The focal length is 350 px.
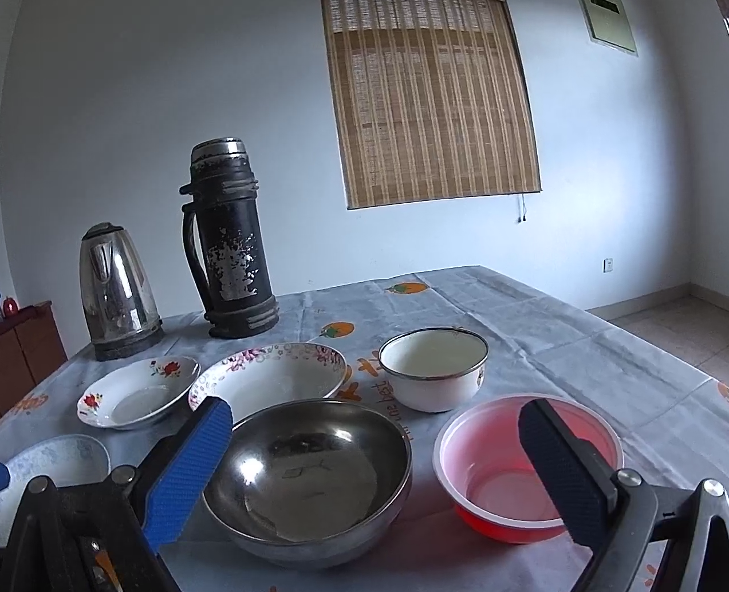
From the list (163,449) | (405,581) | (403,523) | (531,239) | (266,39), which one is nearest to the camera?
(163,449)

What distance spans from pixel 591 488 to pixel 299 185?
6.139ft

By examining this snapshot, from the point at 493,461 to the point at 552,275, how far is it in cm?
219.1

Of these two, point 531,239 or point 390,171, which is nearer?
point 390,171

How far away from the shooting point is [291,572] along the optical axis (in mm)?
161

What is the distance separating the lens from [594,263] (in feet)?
6.849

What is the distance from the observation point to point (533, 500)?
0.187 metres

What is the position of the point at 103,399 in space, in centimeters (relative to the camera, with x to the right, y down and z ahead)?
(-34.7, 13.5, 35.6)

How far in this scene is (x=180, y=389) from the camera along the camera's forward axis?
1.286 feet

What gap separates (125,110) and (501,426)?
2.324 m

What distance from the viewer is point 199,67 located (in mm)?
1516

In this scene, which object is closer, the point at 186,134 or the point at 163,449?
the point at 163,449

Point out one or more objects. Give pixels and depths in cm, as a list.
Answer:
- steel bowl [307, 478]: 20.1 cm

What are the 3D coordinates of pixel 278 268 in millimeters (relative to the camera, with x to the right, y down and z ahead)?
(-468, -151, 1877)

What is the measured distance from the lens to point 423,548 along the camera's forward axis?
0.563ft

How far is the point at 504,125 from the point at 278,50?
54.28 inches

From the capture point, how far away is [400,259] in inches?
76.55

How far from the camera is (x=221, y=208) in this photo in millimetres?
520
